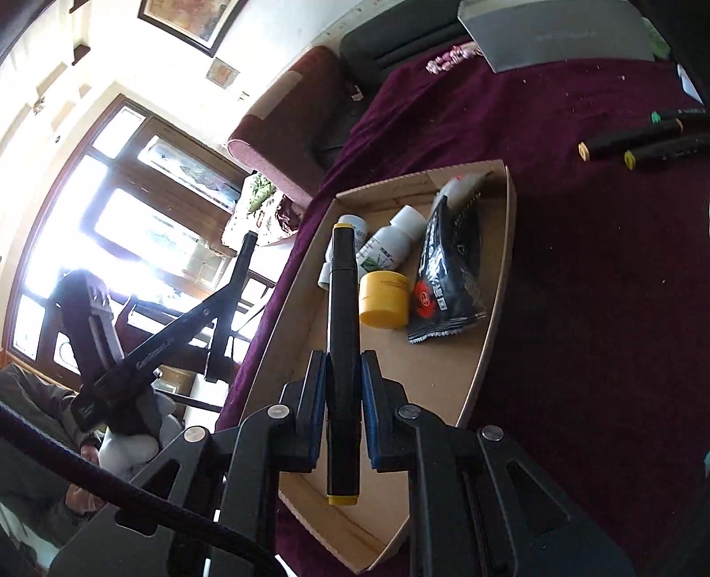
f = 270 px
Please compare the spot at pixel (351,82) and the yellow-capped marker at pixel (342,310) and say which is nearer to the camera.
yellow-capped marker at pixel (342,310)
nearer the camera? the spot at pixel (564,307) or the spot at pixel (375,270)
spot at pixel (564,307)
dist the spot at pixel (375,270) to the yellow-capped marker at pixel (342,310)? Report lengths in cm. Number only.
10.4
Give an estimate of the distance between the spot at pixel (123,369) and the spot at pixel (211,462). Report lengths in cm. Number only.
11.4
